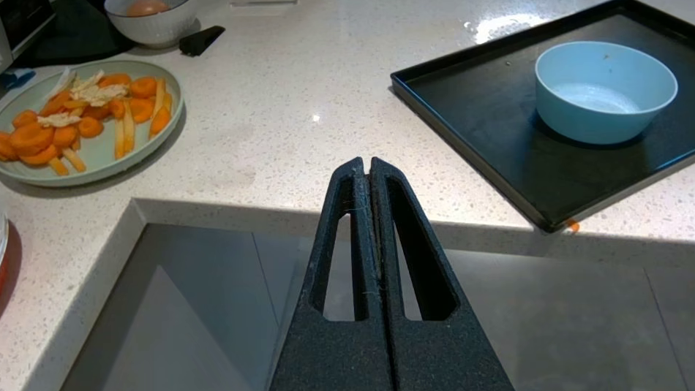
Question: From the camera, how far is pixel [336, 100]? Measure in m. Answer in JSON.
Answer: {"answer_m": 0.513}

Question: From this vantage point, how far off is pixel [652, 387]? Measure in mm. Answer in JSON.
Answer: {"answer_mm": 1093}

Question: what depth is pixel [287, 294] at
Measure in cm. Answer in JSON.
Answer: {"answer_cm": 112.8}

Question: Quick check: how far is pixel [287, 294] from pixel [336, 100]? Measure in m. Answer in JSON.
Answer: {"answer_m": 0.715}

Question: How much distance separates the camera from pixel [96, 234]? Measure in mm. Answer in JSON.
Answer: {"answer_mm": 390}

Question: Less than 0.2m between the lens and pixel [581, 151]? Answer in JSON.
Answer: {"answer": false}

